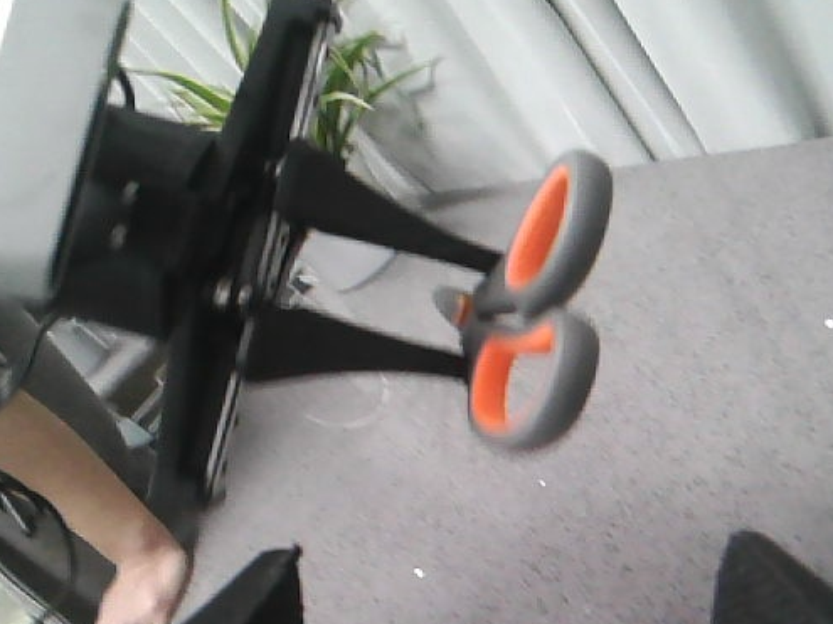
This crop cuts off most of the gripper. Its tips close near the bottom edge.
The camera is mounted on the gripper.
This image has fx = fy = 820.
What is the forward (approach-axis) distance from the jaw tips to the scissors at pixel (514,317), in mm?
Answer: 139 mm
